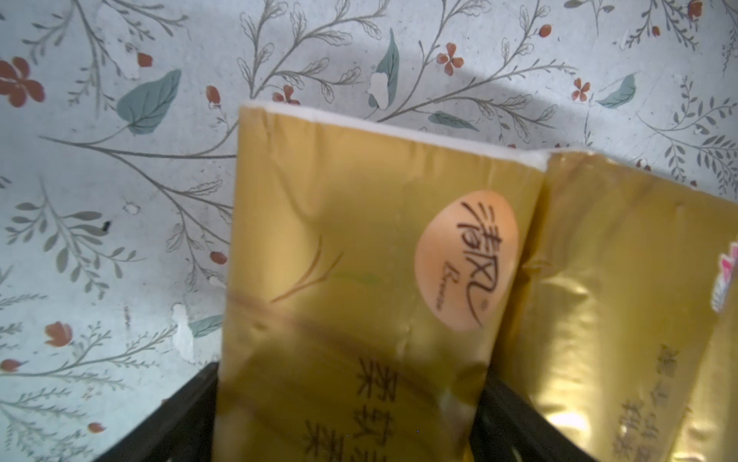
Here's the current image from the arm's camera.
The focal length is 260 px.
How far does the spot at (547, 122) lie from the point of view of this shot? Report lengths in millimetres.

156mm

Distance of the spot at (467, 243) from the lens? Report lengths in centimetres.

7cm

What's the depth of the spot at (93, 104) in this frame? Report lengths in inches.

5in

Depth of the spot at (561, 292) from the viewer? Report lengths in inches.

3in

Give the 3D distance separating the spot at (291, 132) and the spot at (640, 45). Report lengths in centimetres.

23cm

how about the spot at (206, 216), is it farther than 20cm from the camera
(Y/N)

N

